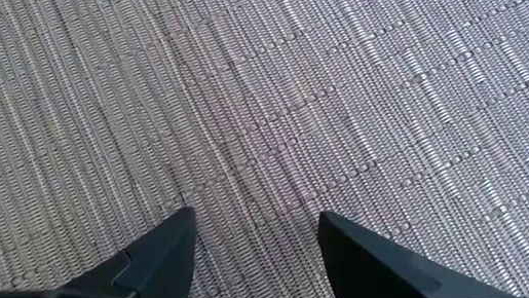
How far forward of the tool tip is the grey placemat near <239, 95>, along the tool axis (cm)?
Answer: 3
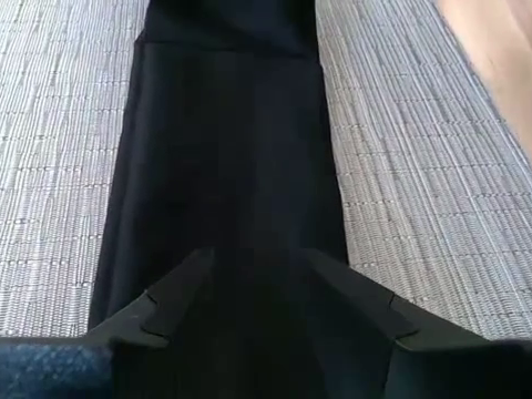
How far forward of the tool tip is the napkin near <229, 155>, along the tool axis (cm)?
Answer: 10
